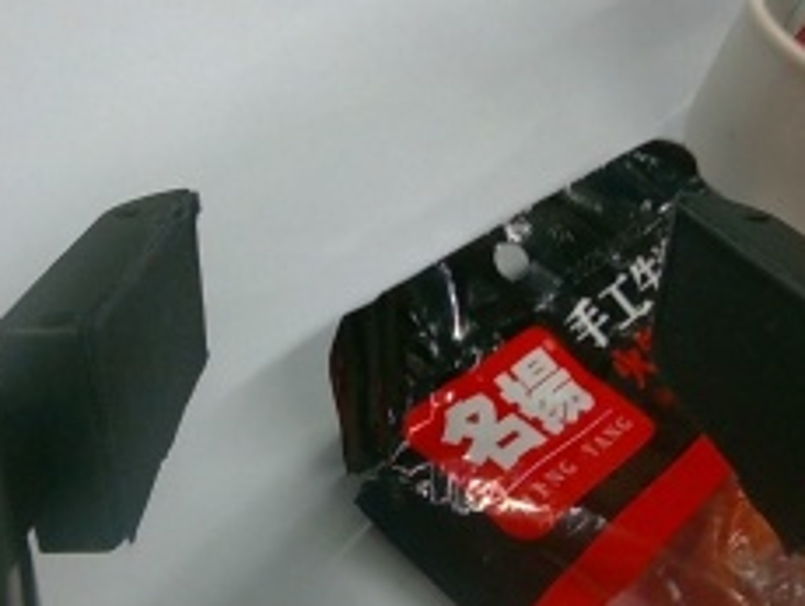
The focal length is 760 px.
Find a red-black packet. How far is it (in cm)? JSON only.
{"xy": [530, 457], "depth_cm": 13.4}
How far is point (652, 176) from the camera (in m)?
0.178
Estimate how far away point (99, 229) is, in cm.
9.5
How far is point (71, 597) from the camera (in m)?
0.122
